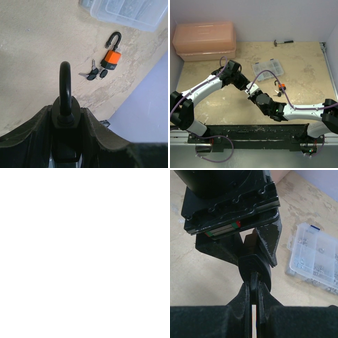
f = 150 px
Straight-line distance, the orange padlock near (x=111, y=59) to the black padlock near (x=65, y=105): 26.5 centimeters.
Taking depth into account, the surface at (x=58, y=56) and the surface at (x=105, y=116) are 48.5 centimeters apart.
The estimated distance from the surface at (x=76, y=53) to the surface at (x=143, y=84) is 52.2 centimeters.
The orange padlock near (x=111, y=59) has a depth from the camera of 35.0 centimeters.
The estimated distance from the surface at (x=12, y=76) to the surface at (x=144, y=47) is 39.3 centimeters.
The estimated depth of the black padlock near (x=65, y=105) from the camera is 10.6 centimeters.
